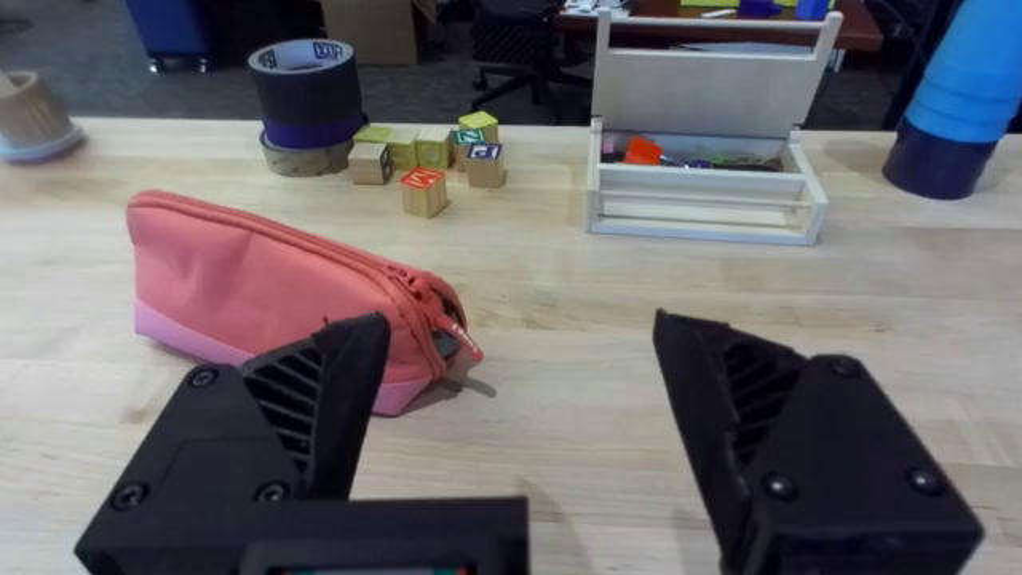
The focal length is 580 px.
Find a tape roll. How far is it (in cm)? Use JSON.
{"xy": [324, 87], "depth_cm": 52.1}
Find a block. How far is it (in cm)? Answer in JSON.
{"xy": [423, 182], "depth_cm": 49.3}
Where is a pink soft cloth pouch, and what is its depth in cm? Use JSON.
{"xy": [246, 280], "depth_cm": 33.6}
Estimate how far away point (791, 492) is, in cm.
10.4
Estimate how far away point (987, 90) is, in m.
0.46
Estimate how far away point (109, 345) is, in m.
0.40
